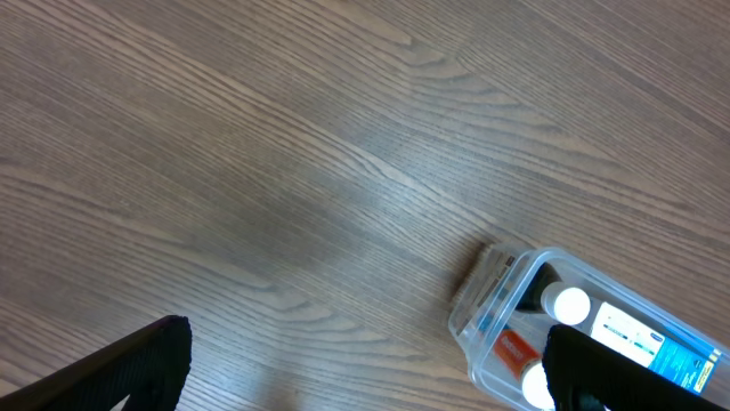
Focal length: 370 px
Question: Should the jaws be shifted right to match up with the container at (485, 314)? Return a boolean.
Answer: true

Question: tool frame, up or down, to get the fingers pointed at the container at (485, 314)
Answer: down

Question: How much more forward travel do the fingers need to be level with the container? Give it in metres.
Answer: 0.177 metres

